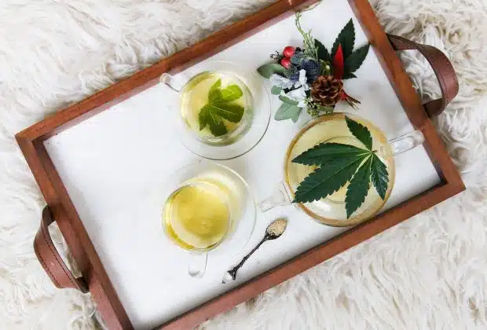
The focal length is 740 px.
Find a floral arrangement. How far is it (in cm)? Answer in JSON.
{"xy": [313, 74], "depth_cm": 86.1}
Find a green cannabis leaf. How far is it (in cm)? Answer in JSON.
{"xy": [343, 170], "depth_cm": 81.4}
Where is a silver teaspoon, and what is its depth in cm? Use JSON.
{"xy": [269, 236], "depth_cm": 88.8}
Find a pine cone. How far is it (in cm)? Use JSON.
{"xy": [327, 90], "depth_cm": 84.7}
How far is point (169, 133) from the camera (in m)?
0.902
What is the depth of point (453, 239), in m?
0.930
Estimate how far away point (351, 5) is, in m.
0.893
